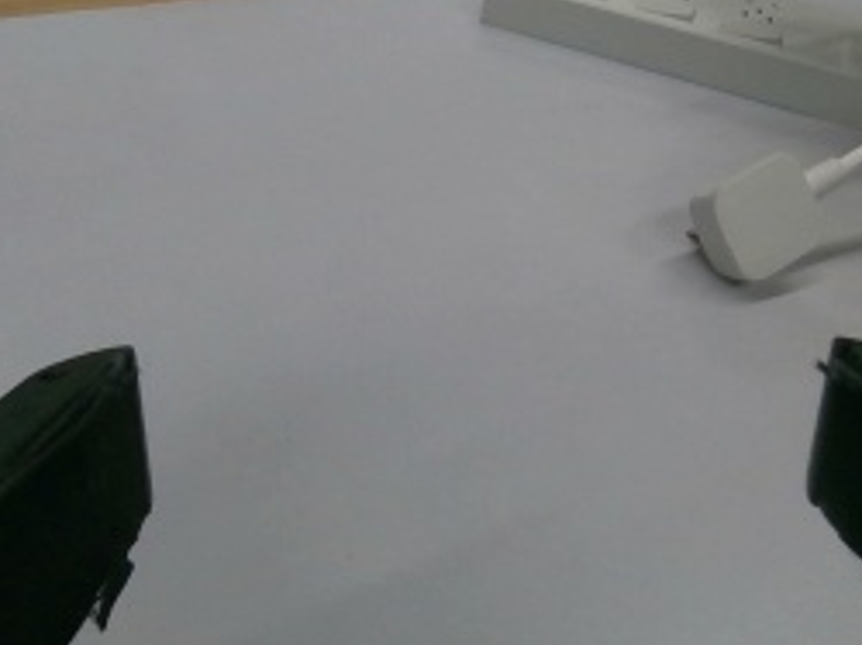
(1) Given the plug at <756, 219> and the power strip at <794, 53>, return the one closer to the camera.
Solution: the plug
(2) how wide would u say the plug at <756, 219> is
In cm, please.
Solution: roughly 4.1 centimetres
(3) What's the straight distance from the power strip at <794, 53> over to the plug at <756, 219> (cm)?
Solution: roughly 15.9 centimetres
